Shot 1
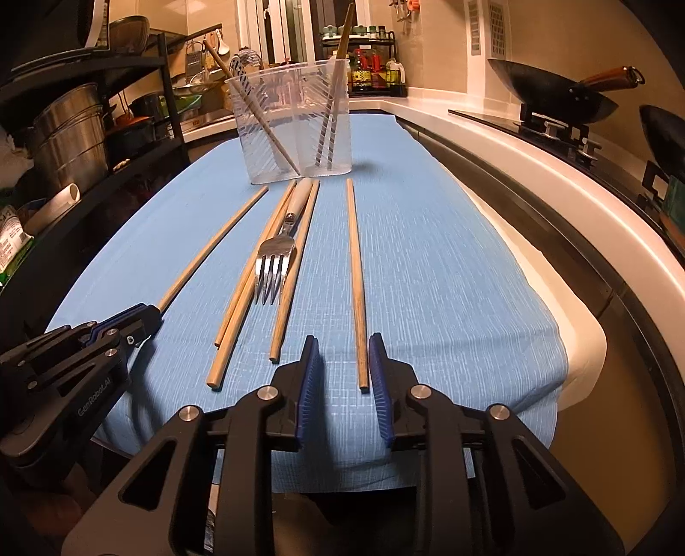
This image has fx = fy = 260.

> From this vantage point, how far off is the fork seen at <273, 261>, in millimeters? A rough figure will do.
about 175 mm
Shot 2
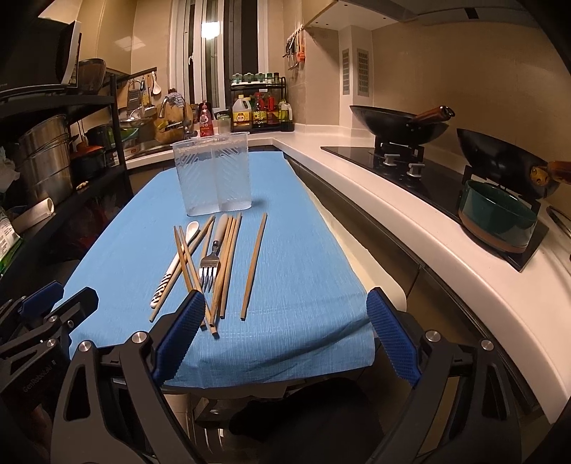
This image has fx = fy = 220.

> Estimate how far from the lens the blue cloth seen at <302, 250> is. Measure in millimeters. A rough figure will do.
about 318 mm
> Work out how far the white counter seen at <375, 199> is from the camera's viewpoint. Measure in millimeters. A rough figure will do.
about 346 mm
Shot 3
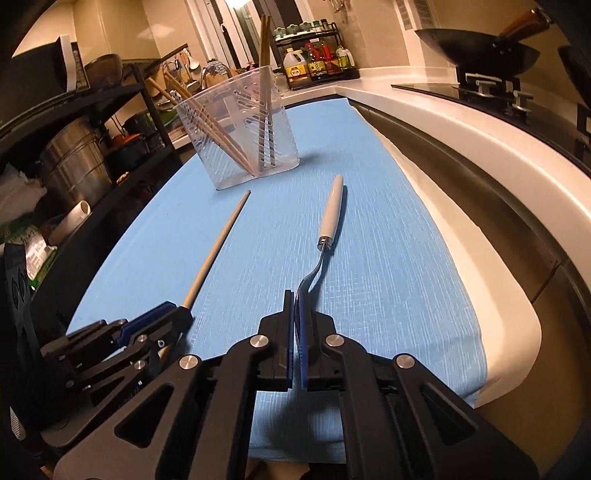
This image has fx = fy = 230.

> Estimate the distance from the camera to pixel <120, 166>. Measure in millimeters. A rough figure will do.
about 689 mm
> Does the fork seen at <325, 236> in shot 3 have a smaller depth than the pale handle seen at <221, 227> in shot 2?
yes
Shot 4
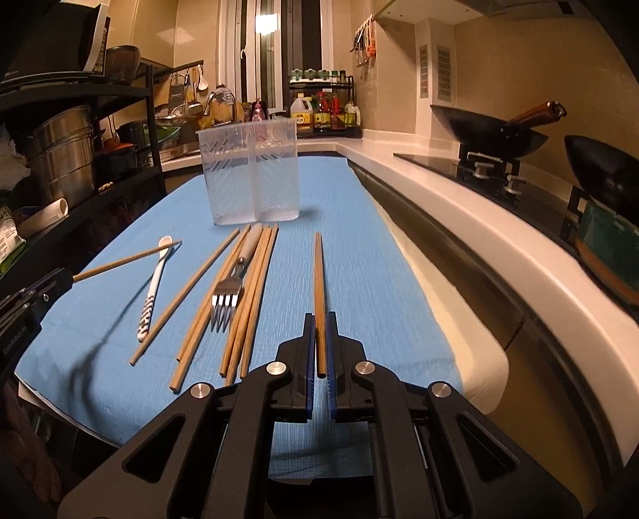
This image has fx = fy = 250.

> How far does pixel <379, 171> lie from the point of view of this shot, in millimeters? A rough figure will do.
about 520 mm
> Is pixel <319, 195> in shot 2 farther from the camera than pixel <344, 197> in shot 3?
yes
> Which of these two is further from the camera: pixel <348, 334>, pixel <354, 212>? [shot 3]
pixel <354, 212>
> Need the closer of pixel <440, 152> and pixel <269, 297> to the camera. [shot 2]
pixel <269, 297>
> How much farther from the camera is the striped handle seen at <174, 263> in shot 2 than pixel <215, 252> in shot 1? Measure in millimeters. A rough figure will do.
76 mm
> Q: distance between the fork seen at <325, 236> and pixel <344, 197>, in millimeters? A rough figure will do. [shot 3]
about 70 mm
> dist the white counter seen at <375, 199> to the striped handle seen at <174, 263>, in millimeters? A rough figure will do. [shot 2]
about 333 mm
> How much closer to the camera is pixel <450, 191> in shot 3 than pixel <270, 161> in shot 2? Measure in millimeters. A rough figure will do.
564 mm
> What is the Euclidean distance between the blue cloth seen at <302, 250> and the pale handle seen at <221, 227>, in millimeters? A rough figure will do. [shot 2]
about 147 mm
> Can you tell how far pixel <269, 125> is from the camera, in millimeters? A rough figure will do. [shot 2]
about 1398 mm
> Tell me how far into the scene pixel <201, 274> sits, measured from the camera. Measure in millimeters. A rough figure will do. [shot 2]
about 263 mm
